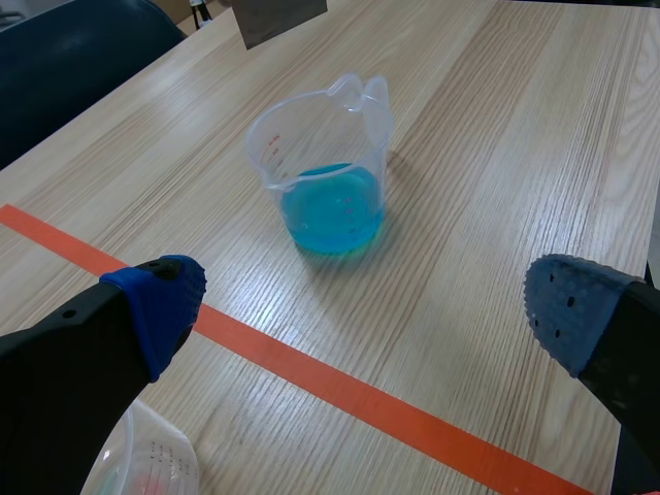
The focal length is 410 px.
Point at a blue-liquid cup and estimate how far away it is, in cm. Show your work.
Pixel: (317, 146)
Endpoints: (307, 94), (369, 239)
Apparent span = sqrt((369 - 307)^2 + (239 - 94)^2) = 158 px
Actual span ≈ 11.0 cm
Depth = focal length * actual span / apparent span = 410 * 11.0 / 158 = 28.5 cm
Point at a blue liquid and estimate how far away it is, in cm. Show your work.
Pixel: (333, 213)
Endpoints: (287, 225), (378, 203)
Apparent span = sqrt((378 - 287)^2 + (225 - 203)^2) = 94 px
Actual span ≈ 6.4 cm
Depth = focal length * actual span / apparent span = 410 * 6.4 / 94 = 27.9 cm
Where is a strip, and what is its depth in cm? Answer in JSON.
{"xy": [482, 461], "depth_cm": 20.3}
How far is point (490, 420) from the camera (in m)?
0.215
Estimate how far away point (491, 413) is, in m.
0.217
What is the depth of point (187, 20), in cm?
189.3
